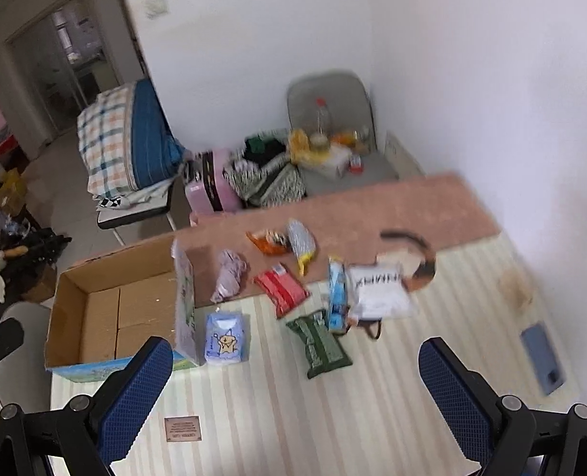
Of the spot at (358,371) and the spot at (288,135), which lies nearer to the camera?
the spot at (358,371)
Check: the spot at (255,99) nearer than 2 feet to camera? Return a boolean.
false
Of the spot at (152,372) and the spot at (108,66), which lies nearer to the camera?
the spot at (152,372)
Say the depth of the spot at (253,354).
1.7 feet
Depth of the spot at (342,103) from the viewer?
4.2 feet
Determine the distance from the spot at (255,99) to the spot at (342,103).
1.3 feet
